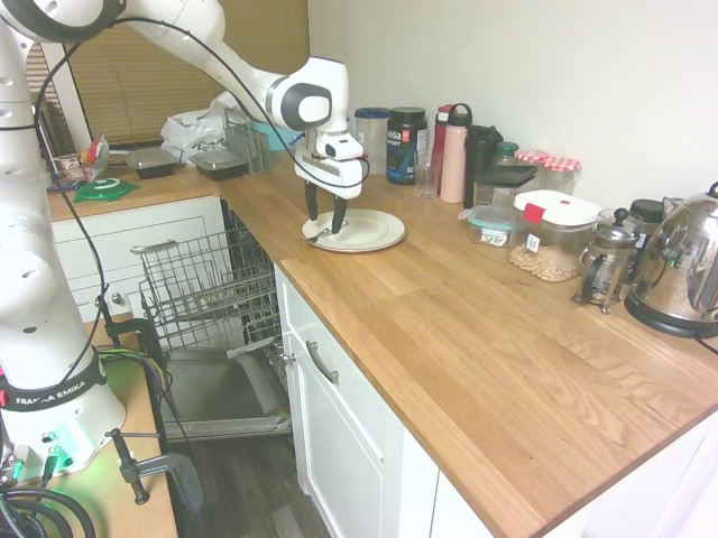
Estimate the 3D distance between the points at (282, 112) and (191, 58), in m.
0.173
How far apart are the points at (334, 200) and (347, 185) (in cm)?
6.9
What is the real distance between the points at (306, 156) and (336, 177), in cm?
11.2
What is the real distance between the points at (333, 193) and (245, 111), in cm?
23.6
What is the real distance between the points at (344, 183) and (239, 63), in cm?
28.7
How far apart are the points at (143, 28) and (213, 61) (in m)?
0.166
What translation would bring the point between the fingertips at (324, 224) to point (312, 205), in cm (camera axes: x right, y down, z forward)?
-2.9, -4.4, 0.6
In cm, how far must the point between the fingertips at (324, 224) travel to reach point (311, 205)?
5.4
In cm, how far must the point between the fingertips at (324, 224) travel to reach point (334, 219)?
6.2
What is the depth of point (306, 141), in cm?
90.1
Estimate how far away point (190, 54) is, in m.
0.644
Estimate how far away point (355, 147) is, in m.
0.875
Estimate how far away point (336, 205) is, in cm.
94.0
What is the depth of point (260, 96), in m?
0.812
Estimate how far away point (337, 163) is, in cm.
87.0
